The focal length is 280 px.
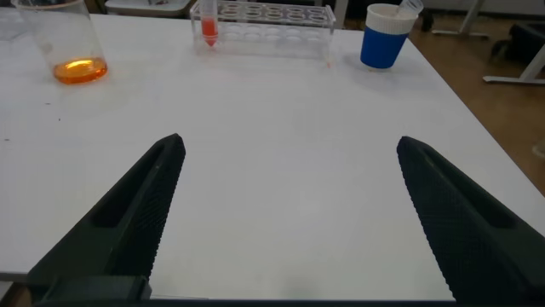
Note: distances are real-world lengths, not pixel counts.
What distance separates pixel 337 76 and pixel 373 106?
0.093 meters

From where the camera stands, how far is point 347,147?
1.105 ft

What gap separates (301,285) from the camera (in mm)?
219

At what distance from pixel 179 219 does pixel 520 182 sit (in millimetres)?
366

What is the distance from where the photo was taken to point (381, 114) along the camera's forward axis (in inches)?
15.30

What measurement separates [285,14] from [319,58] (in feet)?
0.321

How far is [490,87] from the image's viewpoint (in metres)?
1.990

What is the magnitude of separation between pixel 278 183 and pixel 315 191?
0.040 metres

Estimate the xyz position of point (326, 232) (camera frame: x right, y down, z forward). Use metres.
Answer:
(0.051, 0.070, 0.253)

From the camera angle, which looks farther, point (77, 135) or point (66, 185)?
point (77, 135)

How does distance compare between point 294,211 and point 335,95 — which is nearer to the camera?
point 294,211

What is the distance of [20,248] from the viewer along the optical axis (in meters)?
0.227

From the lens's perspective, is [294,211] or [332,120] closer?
[294,211]

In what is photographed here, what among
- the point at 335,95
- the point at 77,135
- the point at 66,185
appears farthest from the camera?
the point at 335,95

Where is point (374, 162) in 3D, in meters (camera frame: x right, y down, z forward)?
(0.120, 0.007, 0.319)

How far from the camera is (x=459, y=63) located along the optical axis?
2251 millimetres

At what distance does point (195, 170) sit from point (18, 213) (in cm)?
16.2

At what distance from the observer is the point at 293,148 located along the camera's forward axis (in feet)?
1.084

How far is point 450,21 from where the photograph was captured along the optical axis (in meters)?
3.015

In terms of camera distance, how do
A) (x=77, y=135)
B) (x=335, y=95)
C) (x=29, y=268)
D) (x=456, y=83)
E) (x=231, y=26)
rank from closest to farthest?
(x=29, y=268)
(x=77, y=135)
(x=335, y=95)
(x=231, y=26)
(x=456, y=83)

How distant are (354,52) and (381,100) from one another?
0.170m

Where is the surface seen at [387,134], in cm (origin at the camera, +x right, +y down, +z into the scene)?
(15.1, -2.8, 35.7)

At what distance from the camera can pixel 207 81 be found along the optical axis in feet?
1.424
